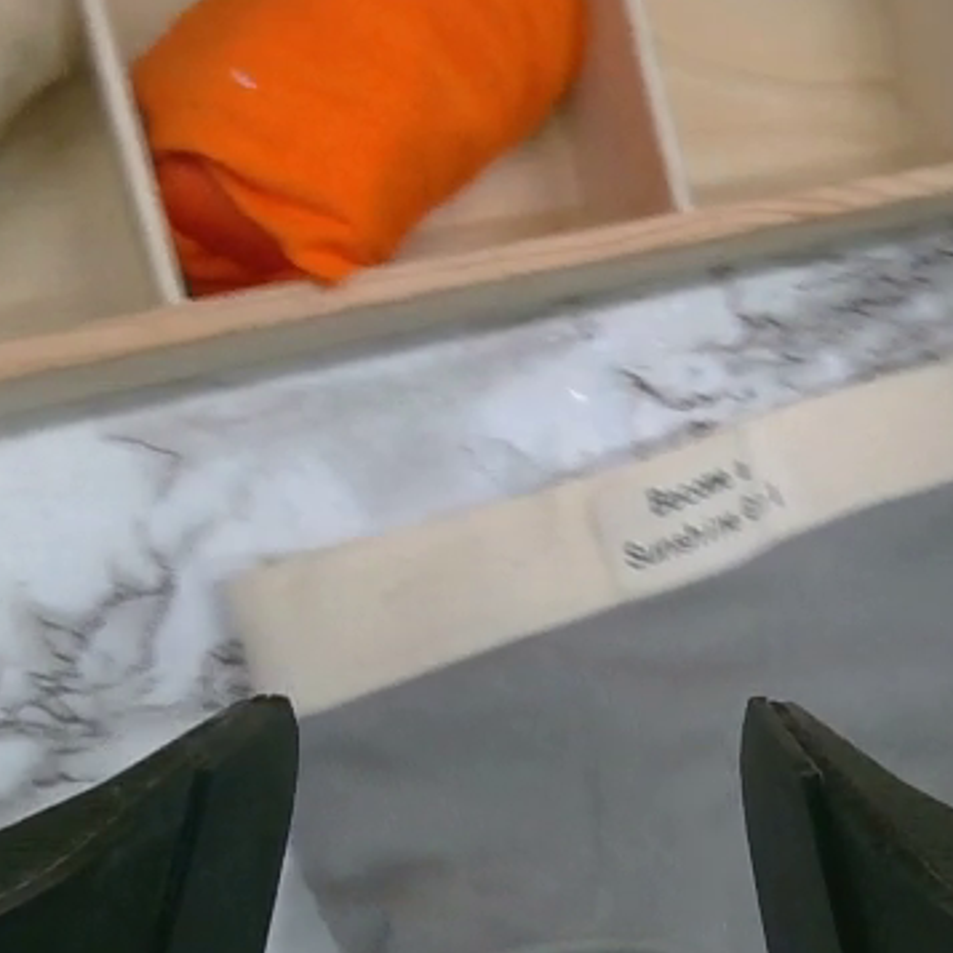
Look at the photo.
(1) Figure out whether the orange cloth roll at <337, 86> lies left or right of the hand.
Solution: Left, that's it.
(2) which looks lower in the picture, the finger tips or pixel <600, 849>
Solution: In the picture, pixel <600, 849> appears lower than the finger tips.
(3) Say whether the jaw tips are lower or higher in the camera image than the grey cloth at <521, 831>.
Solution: The jaw tips are higher in the camera image.
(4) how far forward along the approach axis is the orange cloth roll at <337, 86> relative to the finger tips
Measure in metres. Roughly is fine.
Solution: Around 0.12 metres to go.
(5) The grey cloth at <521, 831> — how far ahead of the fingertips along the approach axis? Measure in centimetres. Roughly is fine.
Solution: About 5 centimetres.
